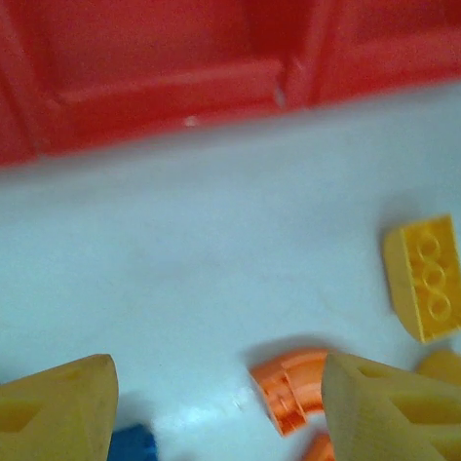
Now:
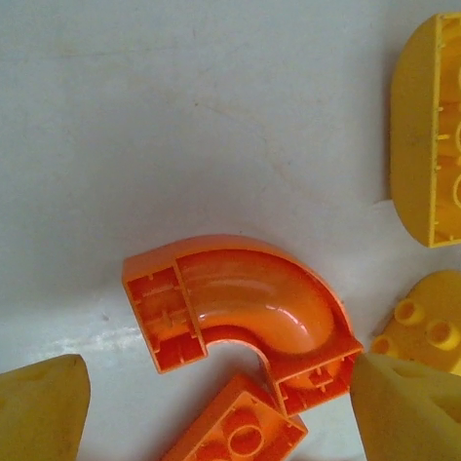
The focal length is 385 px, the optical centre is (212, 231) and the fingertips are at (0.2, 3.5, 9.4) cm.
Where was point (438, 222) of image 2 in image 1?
[423, 325]
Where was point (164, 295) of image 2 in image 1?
[279, 389]
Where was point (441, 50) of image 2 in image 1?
[405, 239]
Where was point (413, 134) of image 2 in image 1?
[401, 281]
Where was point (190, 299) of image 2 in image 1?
[294, 389]
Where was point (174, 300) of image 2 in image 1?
[286, 391]
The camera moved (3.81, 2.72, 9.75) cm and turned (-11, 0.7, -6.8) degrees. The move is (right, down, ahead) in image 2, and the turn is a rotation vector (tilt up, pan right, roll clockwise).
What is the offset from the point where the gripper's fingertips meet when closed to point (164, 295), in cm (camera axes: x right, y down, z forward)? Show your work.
In image 1: (279, 389)
Lens distortion: small
Corrected for the turn = (279, 389) rotated by (11, -0.7, 6.8) degrees = (257, 314)
Disparity in x = 257 - 164 = 93 px
Pixels from centre = 257 - 212 = 45 px
Depth = (focal length · move right - pixels from centre · move ahead) / disparity = (385 · 3.81 - 45 · 9.75) / 93 = (1466.85 - 438.75) / 93 = 1028.1 / 93 = 11.1 cm
Right of the camera = (x - centre x) · depth / focal length = (164 - 212) · 11.1 / 385 = -1.4 cm
Down from the camera = (y - centre y) · depth / focal length = (295 - 231) · 11.1 / 385 = 1.8 cm
From the fingertips = (right, down, depth) - fingertips = (-1.4, 1.8, 11.1) - (0.2, 3.5, 9.4) = (-1.6, -1.7, 1.7) cm
Between the fingers? no
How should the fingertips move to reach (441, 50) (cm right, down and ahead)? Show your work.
In image 1: (405, 239)
Lens distortion: small
Corrected for the turn = (405, 239) rotated by (11, -0.7, 6.8) degrees = (403, 188)
Disparity in y = 188 - 50 = 138 px
Pixels from centre = 188 - 231 = -43 px
Depth = (focal length · move down - pixels from centre · move ahead) / disparity = (385 · 2.72 - (-43) · 9.75) / 138 = (1047.2 - (-419.25)) / 138 = 1466.45 / 138 = 10.6 cm
Right of the camera = (x - centre x) · depth / focal length = (441 - 212) · 10.6 / 385 = 6.3 cm
Down from the camera = (y - centre y) · depth / focal length = (50 - 231) · 10.6 / 385 = -5.0 cm
From the fingertips = (right, down, depth) - fingertips = (6.3, -5.0, 10.6) - (0.2, 3.5, 9.4) = (6.1, -8.5, 1.2) cm
Between the fingers? no
